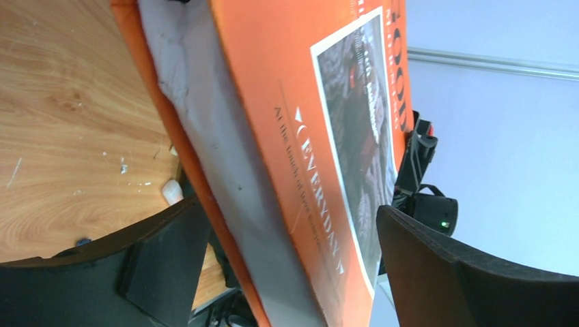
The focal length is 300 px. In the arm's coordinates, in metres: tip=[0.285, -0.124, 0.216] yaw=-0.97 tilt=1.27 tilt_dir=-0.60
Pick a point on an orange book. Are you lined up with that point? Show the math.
Orange book: at (286, 180)
Spot straight below the gripper: (18, 140)
Offset right in the image ≈ -0.041 m (measured in the arm's xy plane; from this camera angle, the point appears right of the landing spot)
Offset up in the image ≈ 0.040 m (measured in the arm's xy plane; from this camera angle, the point appears below the landing spot)
Image right, in the arm's axes = (cos(yaw), sin(yaw)) = (cos(-0.97), sin(-0.97)) = (0.565, -0.825)
Image up, in the arm's axes = (-sin(yaw), cos(yaw)) = (0.825, 0.565)
Move = offset right × image right + offset up × image up = -0.041 × (0.565, -0.825) + 0.040 × (0.825, 0.565) = (0.010, 0.056) m
New position = tip + move = (0.285, -0.124) + (0.010, 0.056) = (0.295, -0.068) m
Distance to move = √(0.010² + 0.056²) = 0.057 m
Lined up (within 0.02 m)? 0.057 ≥ 0.02, so no
